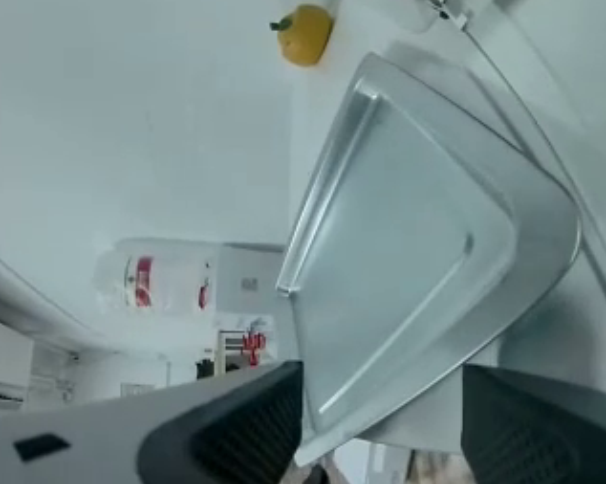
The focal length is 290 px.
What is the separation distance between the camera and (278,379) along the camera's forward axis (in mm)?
86

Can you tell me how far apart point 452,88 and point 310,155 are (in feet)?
0.81

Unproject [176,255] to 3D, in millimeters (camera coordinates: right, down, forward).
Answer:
(-501, 55, 1151)

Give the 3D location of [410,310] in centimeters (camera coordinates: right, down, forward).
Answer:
(5.6, 3.8, 14.6)

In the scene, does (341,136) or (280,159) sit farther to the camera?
(280,159)

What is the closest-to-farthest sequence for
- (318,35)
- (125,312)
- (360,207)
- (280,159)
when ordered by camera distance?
(360,207), (318,35), (280,159), (125,312)

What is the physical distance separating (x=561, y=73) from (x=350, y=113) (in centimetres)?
16.5

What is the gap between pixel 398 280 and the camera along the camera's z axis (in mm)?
160

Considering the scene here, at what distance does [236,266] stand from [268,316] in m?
0.23

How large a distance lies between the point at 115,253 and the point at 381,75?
4.184ft

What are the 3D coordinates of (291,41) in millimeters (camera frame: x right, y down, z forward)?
(-30, -298, 383)

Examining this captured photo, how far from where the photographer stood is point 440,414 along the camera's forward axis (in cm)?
11.9

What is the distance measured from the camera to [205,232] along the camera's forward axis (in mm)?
1100

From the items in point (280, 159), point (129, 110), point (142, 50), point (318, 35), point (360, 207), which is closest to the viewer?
point (360, 207)

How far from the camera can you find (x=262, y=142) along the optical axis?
71.4 cm

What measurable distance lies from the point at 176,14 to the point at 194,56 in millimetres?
89

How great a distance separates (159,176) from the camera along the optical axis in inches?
32.46

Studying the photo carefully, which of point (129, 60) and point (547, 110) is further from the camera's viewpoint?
point (129, 60)

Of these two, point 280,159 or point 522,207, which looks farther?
point 280,159

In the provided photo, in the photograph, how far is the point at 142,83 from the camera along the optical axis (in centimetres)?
55.3

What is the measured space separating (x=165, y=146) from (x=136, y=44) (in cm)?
27.5

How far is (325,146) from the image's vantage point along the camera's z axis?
250 millimetres

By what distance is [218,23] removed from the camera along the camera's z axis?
0.45 metres
